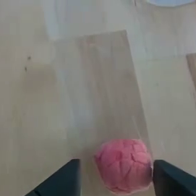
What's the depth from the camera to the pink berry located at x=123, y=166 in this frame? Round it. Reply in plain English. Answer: The z-distance from the camera to the pink berry located at x=123, y=166 is 4 inches.
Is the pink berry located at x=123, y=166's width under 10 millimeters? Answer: nope
